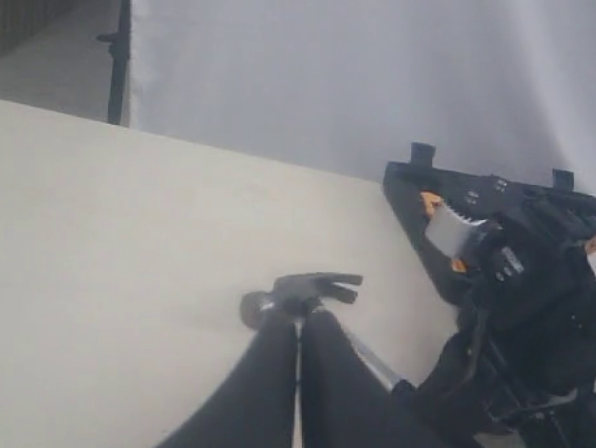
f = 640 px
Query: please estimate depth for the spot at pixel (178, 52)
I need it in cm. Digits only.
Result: 68.4
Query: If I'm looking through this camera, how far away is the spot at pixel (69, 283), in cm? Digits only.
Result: 40.2
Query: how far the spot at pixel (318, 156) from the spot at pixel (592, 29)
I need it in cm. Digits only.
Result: 30.8
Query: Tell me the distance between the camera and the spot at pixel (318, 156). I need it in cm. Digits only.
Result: 72.2
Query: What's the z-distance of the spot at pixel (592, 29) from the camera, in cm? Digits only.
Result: 63.6
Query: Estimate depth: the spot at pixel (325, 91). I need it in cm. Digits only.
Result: 68.7
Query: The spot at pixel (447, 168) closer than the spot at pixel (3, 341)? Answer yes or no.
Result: no
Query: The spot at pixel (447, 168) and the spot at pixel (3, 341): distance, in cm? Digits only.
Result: 49.4
